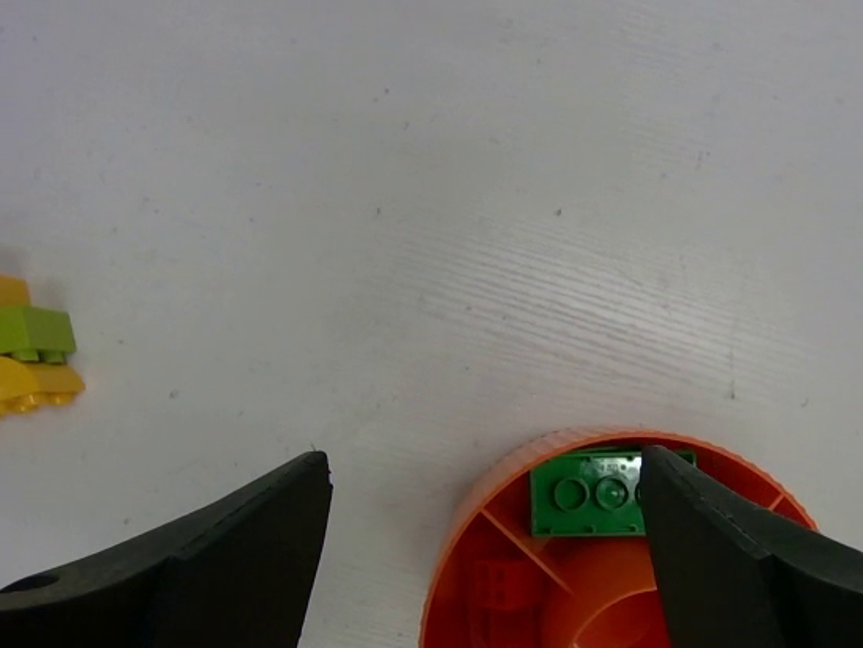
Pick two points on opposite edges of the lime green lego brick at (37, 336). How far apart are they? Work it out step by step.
True size: about 2.2 cm
Edges: (37, 309), (37, 359)
Size in the image = 359 - 309 = 50 px
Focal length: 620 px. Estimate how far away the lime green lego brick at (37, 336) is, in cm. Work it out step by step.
Depth = focal length * true size / size in the image = 620 * 2.2 / 50 = 27.3 cm
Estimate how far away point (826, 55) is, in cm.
31.3
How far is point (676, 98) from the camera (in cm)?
30.8
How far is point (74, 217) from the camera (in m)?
0.29
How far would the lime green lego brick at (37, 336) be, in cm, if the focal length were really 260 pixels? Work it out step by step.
Depth = focal length * true size / size in the image = 260 * 2.2 / 50 = 11.4 cm
